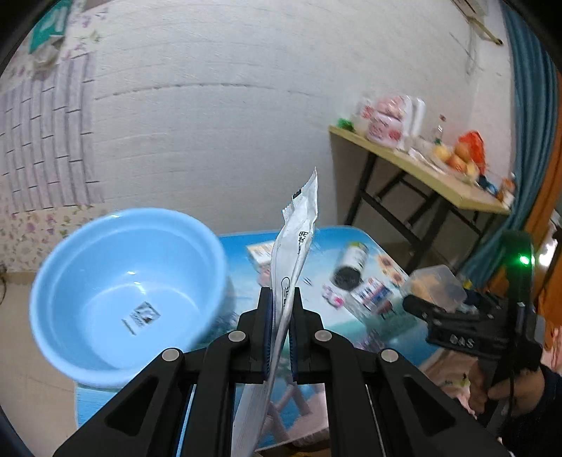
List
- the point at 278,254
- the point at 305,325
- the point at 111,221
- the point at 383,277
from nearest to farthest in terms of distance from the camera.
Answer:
the point at 305,325
the point at 278,254
the point at 111,221
the point at 383,277

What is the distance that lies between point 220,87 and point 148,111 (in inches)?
9.90

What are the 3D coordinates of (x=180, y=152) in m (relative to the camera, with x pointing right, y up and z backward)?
(-0.346, 0.299, -0.651)

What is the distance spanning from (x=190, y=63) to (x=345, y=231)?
2.262 feet

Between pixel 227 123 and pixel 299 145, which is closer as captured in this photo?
pixel 227 123

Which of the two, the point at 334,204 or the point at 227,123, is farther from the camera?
the point at 334,204

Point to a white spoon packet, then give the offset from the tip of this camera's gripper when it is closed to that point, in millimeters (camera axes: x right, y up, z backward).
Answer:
(298, 232), offset (11, 38, 7)

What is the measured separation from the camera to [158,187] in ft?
2.28

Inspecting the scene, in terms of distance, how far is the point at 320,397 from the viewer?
0.20m

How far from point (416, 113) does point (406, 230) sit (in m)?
0.41

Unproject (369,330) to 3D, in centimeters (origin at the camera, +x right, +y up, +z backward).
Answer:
(13.2, -13.6, -28.1)

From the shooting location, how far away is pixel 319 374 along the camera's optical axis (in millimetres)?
63

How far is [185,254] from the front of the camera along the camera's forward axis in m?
0.28

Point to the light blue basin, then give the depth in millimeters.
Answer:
(123, 291), 258 millimeters

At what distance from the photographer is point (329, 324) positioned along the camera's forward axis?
0.28 metres

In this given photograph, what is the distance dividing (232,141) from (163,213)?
0.52 m

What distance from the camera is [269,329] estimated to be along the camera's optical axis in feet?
0.28

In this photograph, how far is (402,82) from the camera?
687 millimetres

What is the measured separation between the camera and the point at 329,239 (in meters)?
0.46
